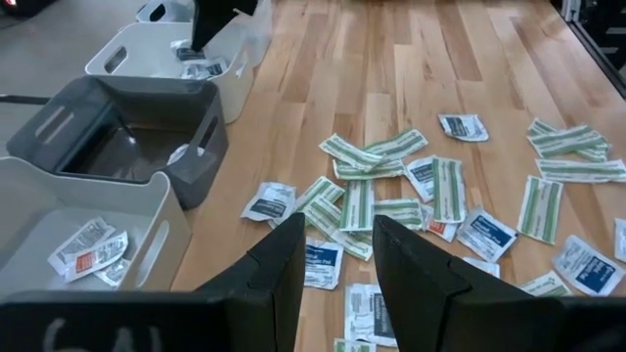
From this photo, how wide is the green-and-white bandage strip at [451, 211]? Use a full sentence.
Width-wise, the green-and-white bandage strip at [451, 211] comes in at 33 millimeters.
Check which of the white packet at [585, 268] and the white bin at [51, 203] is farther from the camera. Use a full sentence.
Checking the white packet at [585, 268] against the white bin at [51, 203], the farther from the camera turns out to be the white bin.
